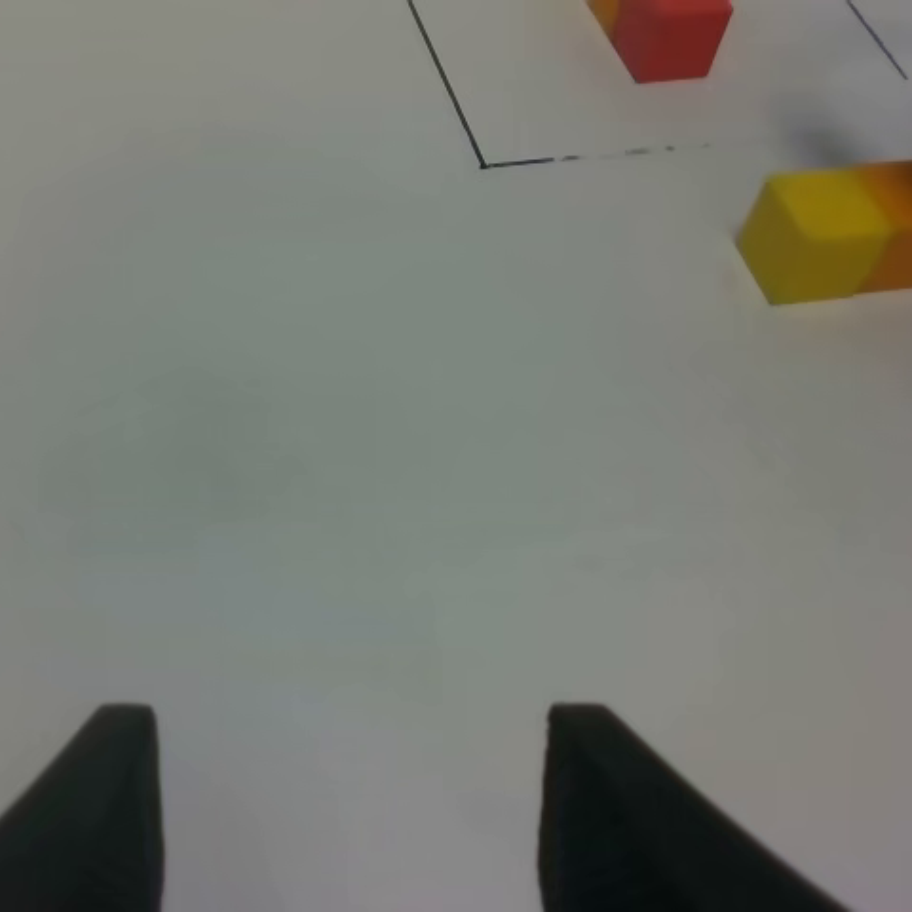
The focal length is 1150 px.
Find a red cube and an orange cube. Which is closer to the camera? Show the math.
Red cube: at (665, 38), depth ≈ 57.8 cm
Orange cube: at (897, 185), depth ≈ 49.2 cm
Compare the depths: 49.2 < 57.8
Answer: orange cube
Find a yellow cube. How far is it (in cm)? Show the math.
Location: (812, 238)
Opposite edges: (737, 243), (892, 227)
Apparent span = √((892 − 737)² + (243 − 227)²) = 156 px
True span ≈ 6.4 cm
Depth = focal length × true span ÷ apparent span = 1150 × 6.4 ÷ 156 = 47.2 cm
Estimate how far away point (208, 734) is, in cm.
35.6
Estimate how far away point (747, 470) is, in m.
0.439
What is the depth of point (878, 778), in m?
0.365
